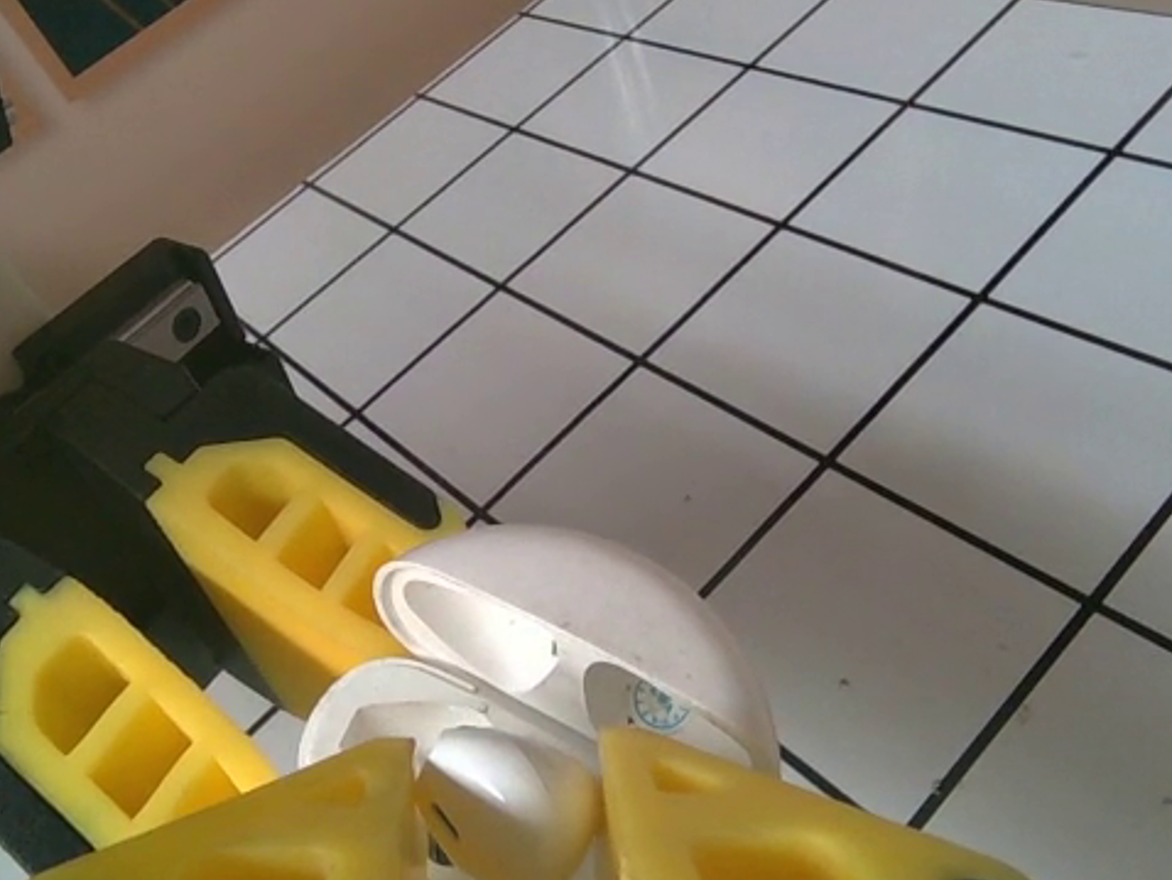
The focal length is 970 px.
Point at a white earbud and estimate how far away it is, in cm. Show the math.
Pixel: (511, 802)
Opposite edges: (420, 772), (585, 855)
Size in pixels = sqrt((585 - 420)^2 + (855 - 772)^2) = 185 px
Real size: about 1.6 cm
Depth = focal length * real size / size in pixels = 970 * 1.6 / 185 = 8.4 cm
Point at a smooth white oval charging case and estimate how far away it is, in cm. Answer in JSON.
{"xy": [547, 636], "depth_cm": 9.9}
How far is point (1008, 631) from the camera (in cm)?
30.9
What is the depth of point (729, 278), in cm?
45.3
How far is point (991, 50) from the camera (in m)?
0.488
